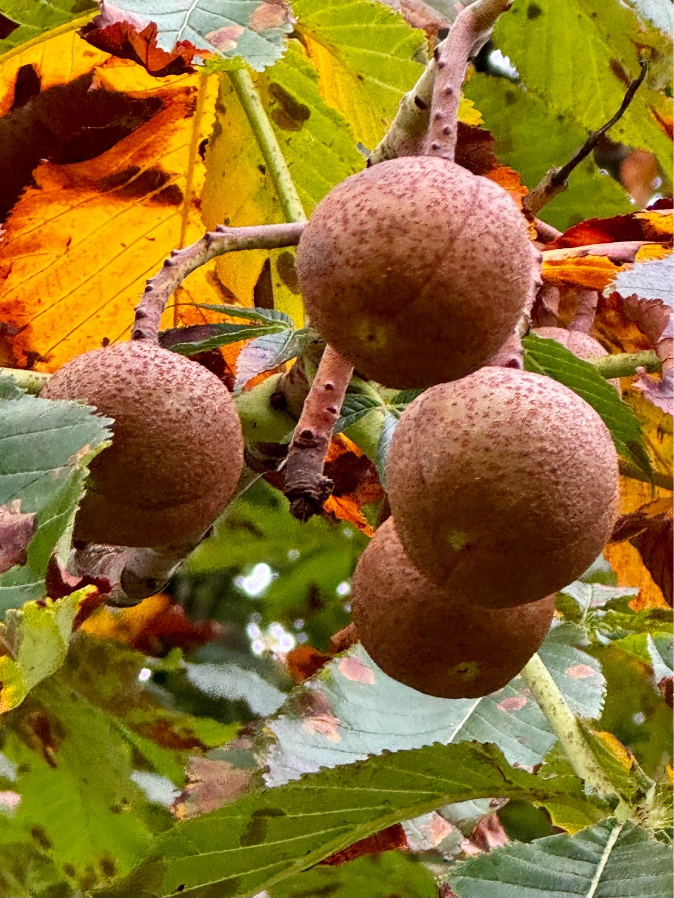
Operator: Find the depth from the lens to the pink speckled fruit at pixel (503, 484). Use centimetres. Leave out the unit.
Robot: 31.1
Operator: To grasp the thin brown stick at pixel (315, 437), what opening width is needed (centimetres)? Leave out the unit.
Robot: 0.7
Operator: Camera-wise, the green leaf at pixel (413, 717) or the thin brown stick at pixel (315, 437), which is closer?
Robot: thin brown stick
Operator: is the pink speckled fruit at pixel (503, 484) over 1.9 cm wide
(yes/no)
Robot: yes
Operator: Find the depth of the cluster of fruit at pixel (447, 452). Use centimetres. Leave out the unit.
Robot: 31.4
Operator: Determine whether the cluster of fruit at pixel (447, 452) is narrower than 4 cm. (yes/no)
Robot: no
